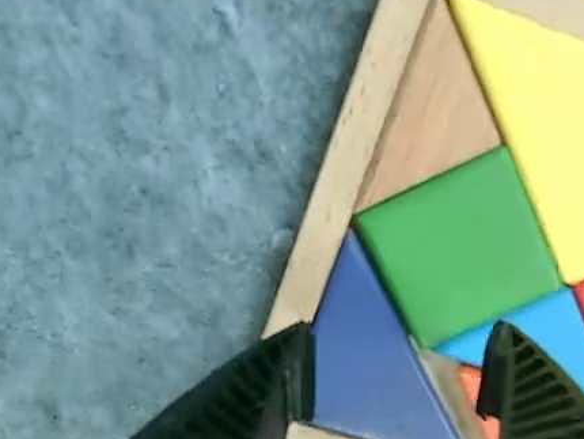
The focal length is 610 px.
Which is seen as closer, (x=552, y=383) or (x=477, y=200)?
(x=552, y=383)

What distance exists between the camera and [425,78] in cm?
12.1

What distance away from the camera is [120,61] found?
13.4cm

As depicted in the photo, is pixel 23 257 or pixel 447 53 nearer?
pixel 447 53

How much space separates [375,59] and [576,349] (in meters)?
0.078

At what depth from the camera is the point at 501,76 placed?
0.393ft

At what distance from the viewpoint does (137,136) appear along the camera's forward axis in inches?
5.44

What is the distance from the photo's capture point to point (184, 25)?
0.431 ft

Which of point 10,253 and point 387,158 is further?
point 10,253

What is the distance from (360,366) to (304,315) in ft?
0.057

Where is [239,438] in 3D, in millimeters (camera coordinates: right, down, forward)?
(-8, 32, 92)

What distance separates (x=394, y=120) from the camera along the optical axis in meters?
0.123

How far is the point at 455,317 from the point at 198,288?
59mm

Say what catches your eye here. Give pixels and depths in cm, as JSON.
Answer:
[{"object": "dark blue triangle", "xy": [361, 369], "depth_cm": 13.9}, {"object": "green square", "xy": [457, 246], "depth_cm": 12.8}, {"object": "grey carpet", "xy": [84, 131], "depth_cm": 13.9}, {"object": "square wooden tray", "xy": [380, 97], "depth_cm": 12.2}, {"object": "bare wood-coloured triangle", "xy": [436, 103], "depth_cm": 12.2}]

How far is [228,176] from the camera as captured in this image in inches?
5.45

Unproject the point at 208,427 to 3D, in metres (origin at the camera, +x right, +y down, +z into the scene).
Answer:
(-0.012, 0.031, 0.094)

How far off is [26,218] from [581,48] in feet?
0.408

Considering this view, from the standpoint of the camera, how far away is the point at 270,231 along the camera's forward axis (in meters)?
0.141
